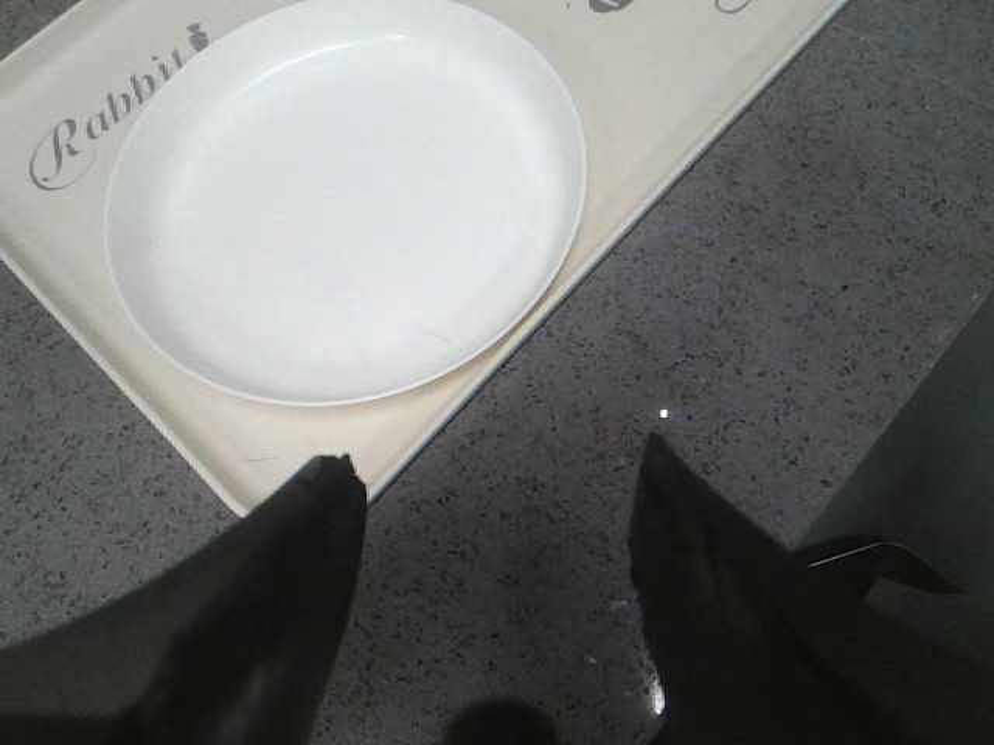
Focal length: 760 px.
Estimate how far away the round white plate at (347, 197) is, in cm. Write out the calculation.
Real size ≈ 18.1 cm
Edges: (107, 202), (581, 202)
Size in pixels = 581 - 107 = 474 px
Depth = focal length * real size / size in pixels = 760 * 18.1 / 474 = 29.0 cm
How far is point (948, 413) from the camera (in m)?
0.26
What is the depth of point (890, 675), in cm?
6.6
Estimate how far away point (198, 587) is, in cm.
7.8
